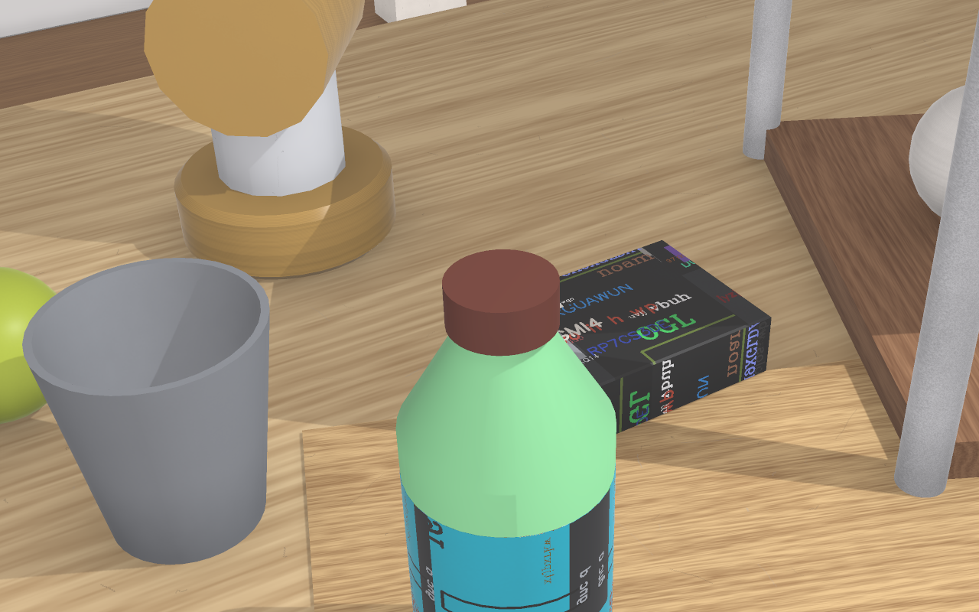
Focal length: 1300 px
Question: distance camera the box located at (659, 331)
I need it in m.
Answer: ~0.520 m

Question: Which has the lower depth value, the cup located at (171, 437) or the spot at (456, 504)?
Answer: the spot at (456, 504)

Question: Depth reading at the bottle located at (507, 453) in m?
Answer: ~0.331 m

